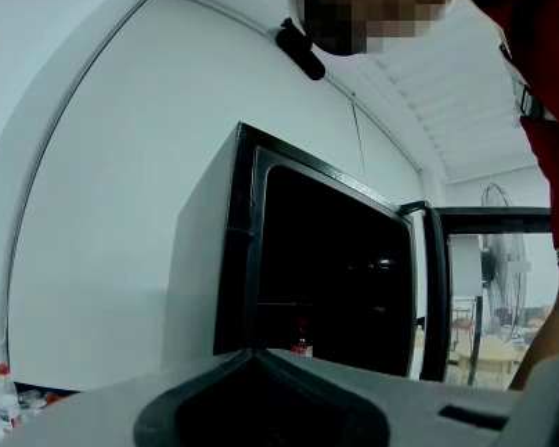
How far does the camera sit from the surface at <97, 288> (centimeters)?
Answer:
~46 cm
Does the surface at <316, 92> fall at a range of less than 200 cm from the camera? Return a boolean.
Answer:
True
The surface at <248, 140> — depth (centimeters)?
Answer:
~21 cm
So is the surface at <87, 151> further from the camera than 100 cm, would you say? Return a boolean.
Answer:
False
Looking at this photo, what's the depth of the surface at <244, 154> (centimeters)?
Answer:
~20 cm
